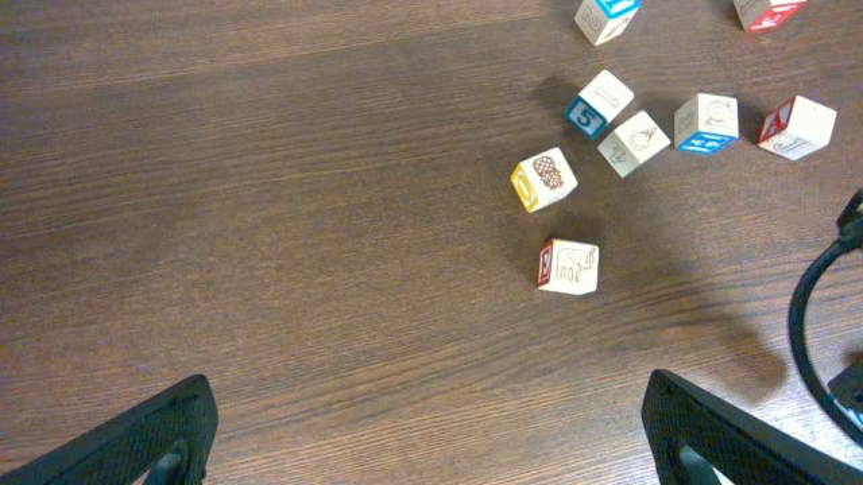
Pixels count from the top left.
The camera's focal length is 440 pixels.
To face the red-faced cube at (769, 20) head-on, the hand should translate 28 centimeters right and 8 centimeters up.
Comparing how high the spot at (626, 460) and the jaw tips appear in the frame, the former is lower.
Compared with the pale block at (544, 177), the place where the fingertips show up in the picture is lower.
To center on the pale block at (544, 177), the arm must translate right.
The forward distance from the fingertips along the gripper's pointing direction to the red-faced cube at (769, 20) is 33 centimeters.
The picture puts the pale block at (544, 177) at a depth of 29 centimeters.
